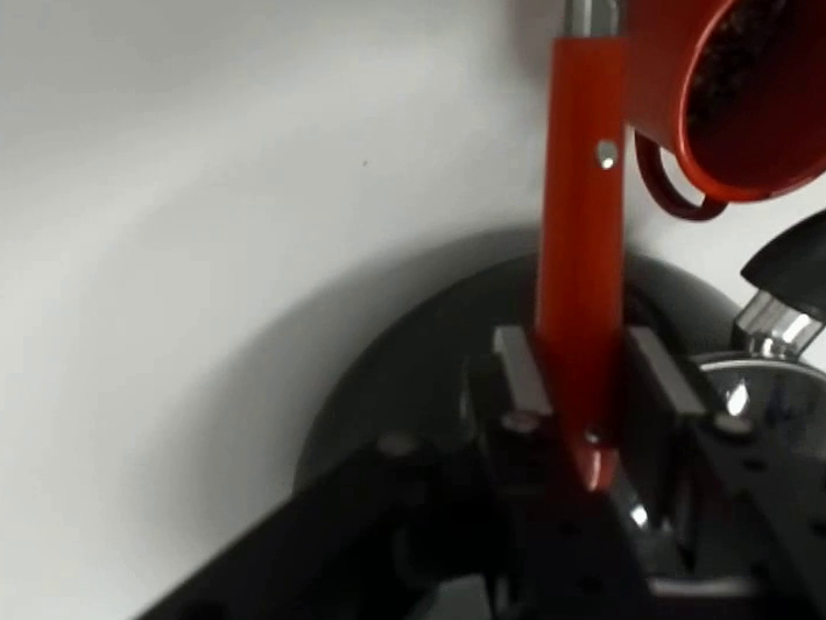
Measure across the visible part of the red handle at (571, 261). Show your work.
Actual size ≈ 1.5 cm
Endpoints: (540, 261), (623, 263)
Size in the image = √((623 - 540)² + (263 - 261)²) = 83 px
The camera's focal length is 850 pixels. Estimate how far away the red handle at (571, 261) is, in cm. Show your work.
Depth = focal length × actual size / size in the image = 850 × 1.5 / 83 = 15.4 cm
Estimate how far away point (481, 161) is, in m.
0.348
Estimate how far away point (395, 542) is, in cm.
10.5
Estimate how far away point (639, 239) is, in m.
0.401
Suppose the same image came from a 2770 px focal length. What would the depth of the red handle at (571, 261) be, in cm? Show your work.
Depth = focal length × actual size / size in the image = 2770 × 1.5 / 83 = 50.1 cm
